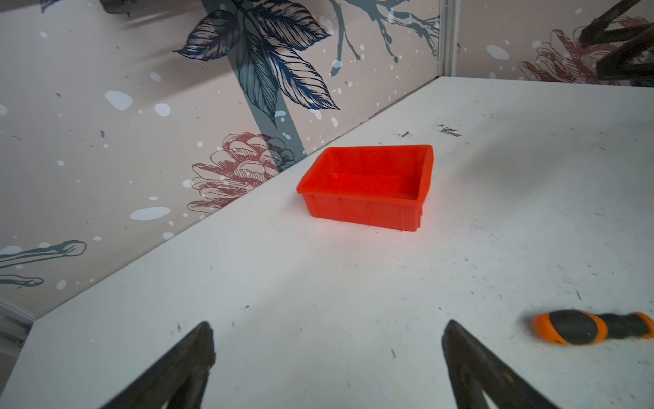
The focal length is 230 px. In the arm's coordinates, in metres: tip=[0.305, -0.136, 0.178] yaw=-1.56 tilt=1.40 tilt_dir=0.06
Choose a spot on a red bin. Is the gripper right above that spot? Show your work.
Red bin: at (366, 185)
Going straight down, the gripper lands: below the picture
Offset right in the picture ≈ 0.042 m
Offset up in the picture ≈ 0.318 m
Picture right, in the arm's axes = (cos(yaw), sin(yaw)) = (cos(-1.56), sin(-1.56)) = (0.011, -1.000)
Picture up, in the arm's axes = (-sin(yaw), cos(yaw)) = (1.000, 0.011)
Move = offset right * picture right + offset up * picture up = 0.042 * (0.011, -1.000) + 0.318 * (1.000, 0.011) = (0.318, -0.039) m
New position = tip + move = (0.305, -0.136) + (0.318, -0.039) = (0.623, -0.175) m
Distance to move = sqrt(0.318^2 + (-0.039)^2) = 0.320 m
Lined up (within 0.02 m)? 0.320 >= 0.02, so no
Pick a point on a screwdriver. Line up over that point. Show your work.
Screwdriver: at (566, 327)
Going straight down, the gripper lands: below the picture
Offset right in the picture ≈ 0.171 m
Offset up in the picture ≈ 0.046 m
Picture right, in the arm's axes = (cos(yaw), sin(yaw)) = (cos(-1.56), sin(-1.56)) = (0.011, -1.000)
Picture up, in the arm's axes = (-sin(yaw), cos(yaw)) = (1.000, 0.011)
Move = offset right * picture right + offset up * picture up = 0.171 * (0.011, -1.000) + 0.046 * (1.000, 0.011) = (0.048, -0.170) m
New position = tip + move = (0.305, -0.136) + (0.048, -0.170) = (0.353, -0.306) m
Distance to move = sqrt(0.048^2 + (-0.170)^2) = 0.177 m
Lined up to begin with (within 0.02 m)? 0.177 >= 0.02, so no
